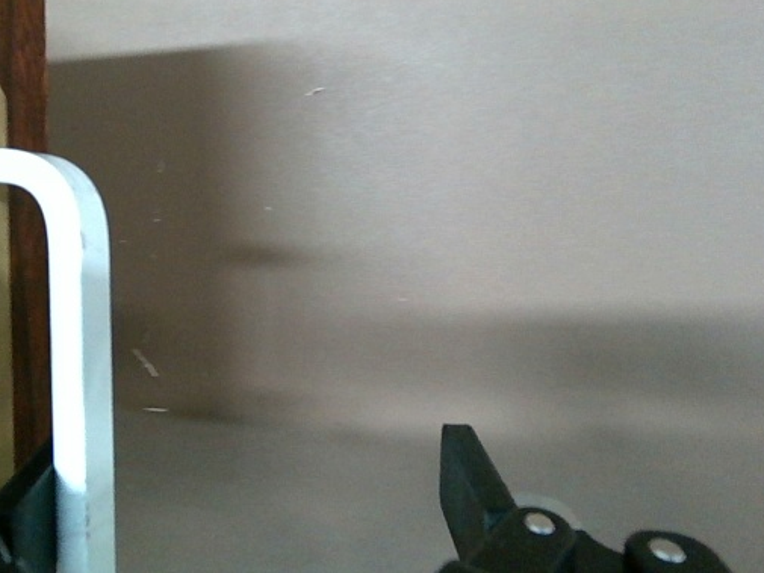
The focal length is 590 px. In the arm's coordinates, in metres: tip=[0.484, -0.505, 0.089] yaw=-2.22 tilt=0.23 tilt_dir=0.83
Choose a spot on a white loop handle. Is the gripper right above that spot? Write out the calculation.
White loop handle: pixel (79, 345)
Where the gripper would land: (333, 343)
Gap right in the image: about -0.025 m
Gap up in the image: about 0.040 m
Image right, in the arm's axes = (cos(yaw), sin(yaw)) = (cos(-2.22), sin(-2.22)) = (-0.605, -0.797)
Image up, in the arm's axes = (-sin(yaw), cos(yaw)) = (0.797, -0.605)
Move = gap right * image right + gap up * image up = -0.025 * (-0.605, -0.797) + 0.040 * (0.797, -0.605) = (0.047, -0.004) m
Goal = tip + move = (0.484, -0.505) + (0.047, -0.004) = (0.531, -0.509) m
Length of the move = sqrt(0.047^2 + (-0.004)^2) = 0.047 m
Lined up (within 0.02 m)? 0.047 >= 0.02, so no
